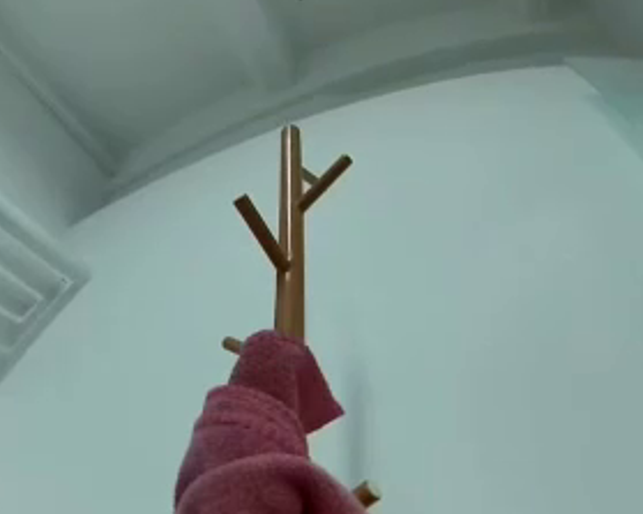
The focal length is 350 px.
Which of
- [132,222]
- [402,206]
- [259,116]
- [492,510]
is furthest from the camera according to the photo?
[259,116]

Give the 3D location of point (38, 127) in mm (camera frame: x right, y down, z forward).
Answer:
(-1446, -809, 1541)

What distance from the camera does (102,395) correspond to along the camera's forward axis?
0.693 meters

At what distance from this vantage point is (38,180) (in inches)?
57.72

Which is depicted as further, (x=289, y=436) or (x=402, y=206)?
(x=402, y=206)

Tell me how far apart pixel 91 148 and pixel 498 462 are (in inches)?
91.32

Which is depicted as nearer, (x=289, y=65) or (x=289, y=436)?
(x=289, y=436)

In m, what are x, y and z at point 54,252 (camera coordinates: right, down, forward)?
(-0.918, -0.072, 1.021)

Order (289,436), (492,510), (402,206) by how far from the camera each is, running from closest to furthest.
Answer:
(289,436), (492,510), (402,206)

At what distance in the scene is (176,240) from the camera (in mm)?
969

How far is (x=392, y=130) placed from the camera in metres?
0.980

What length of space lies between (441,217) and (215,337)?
0.520 meters

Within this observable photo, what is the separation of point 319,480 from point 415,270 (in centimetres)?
59.9

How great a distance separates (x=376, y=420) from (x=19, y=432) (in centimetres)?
106.4

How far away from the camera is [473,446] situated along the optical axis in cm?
43.1

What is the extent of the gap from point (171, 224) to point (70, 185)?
1.114 m

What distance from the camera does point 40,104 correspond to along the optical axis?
1.588 metres

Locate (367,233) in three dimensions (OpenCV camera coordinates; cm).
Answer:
(9.5, -4.8, 75.4)

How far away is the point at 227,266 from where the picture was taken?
0.819m

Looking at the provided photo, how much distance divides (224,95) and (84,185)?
0.951 metres

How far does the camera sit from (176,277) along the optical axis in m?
0.864

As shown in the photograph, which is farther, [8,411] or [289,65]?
[289,65]

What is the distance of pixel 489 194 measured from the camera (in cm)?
72.8
